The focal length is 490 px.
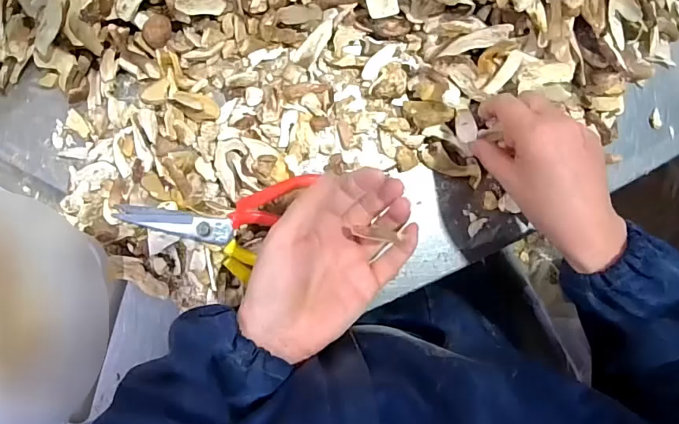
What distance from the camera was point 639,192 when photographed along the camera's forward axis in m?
0.915

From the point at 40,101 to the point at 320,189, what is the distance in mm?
274

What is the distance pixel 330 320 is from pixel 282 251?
0.054 m

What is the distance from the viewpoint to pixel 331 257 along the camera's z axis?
1.063 ft

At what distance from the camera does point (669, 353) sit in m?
0.301

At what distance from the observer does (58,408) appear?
36.9 centimetres

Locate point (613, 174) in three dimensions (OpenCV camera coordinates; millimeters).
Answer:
(273, -39, 432)

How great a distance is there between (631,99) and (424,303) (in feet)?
0.995

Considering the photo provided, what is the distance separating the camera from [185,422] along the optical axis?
29.7 cm

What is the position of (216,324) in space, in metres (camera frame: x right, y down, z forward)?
(-0.076, 0.069, 0.287)

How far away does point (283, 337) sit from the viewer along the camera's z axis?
290 mm

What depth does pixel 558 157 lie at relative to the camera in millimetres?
292

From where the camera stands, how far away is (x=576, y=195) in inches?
11.57

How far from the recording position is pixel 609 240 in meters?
0.296

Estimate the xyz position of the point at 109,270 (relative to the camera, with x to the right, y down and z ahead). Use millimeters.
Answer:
(-193, 48, 374)
